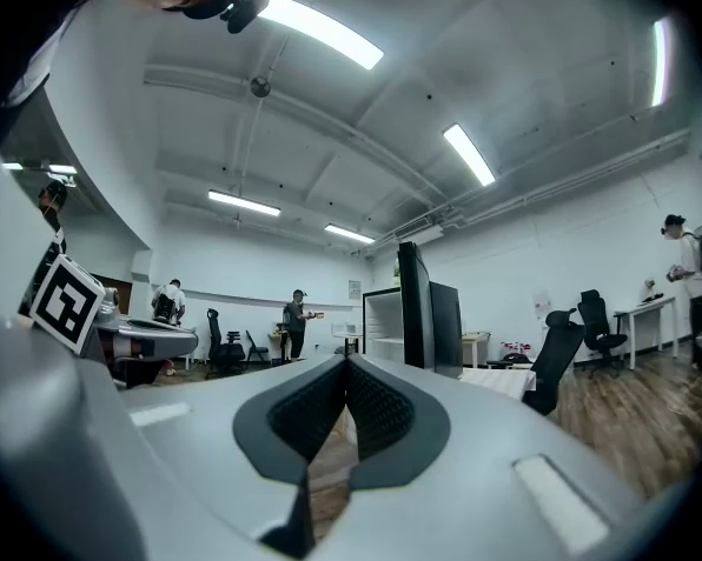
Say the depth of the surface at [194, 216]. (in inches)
about 117.9 inches
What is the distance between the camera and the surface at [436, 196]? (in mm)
about 3227 millimetres
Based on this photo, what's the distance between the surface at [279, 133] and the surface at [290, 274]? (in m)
about 2.966 metres
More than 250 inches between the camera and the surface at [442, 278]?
nope
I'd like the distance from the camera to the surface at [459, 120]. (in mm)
about 1731 millimetres
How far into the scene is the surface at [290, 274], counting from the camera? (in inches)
about 163.5 inches
